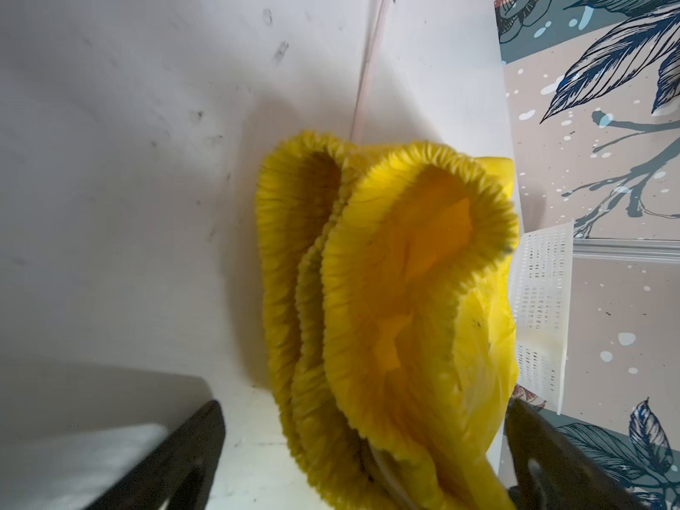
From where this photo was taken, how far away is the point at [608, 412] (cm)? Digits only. 61.1
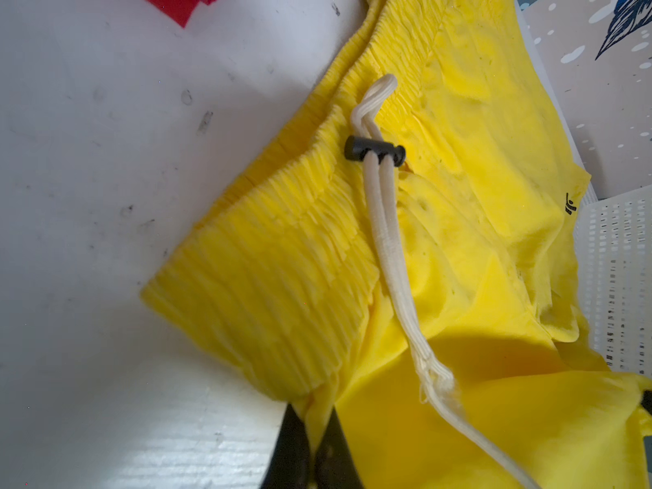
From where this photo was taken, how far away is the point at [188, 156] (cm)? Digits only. 10.5
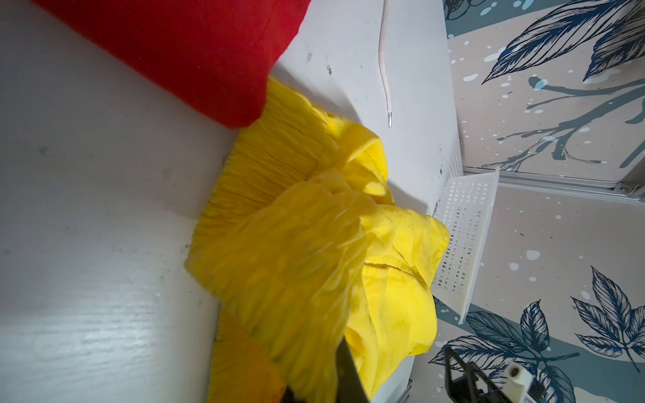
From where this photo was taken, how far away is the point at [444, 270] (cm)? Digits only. 55.9
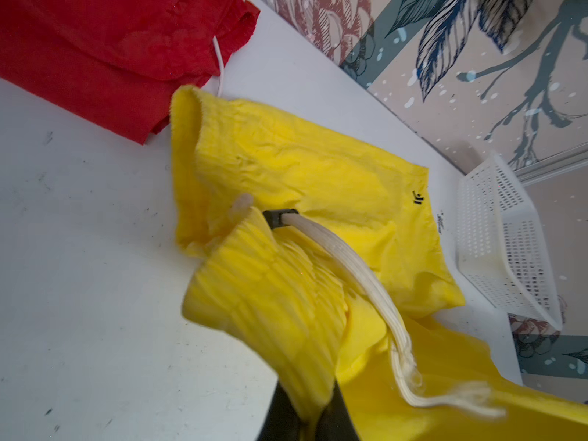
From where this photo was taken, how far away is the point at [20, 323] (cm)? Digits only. 18.1
